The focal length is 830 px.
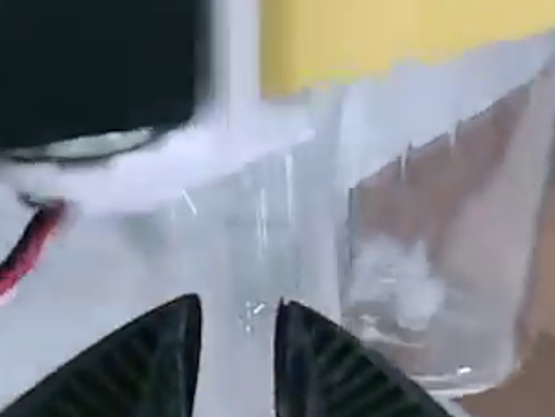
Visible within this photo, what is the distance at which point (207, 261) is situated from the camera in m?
0.300

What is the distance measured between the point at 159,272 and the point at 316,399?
0.622 ft

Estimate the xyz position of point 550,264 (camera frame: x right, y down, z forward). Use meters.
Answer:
(0.100, 0.020, 0.307)

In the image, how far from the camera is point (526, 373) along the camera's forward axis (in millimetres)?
232

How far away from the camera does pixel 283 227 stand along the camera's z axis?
315 mm

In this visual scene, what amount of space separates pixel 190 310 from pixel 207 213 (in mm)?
187

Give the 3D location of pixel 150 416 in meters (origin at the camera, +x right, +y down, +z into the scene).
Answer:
(-0.017, 0.027, 0.110)

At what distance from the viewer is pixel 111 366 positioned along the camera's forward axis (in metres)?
0.114

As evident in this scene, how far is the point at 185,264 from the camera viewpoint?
0.980 ft

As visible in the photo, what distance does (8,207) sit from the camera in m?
0.320

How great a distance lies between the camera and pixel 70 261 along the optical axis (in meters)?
0.299

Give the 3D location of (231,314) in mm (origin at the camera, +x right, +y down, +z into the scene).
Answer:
(-16, 36, 282)

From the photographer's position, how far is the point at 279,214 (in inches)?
12.61

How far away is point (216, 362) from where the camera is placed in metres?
0.267
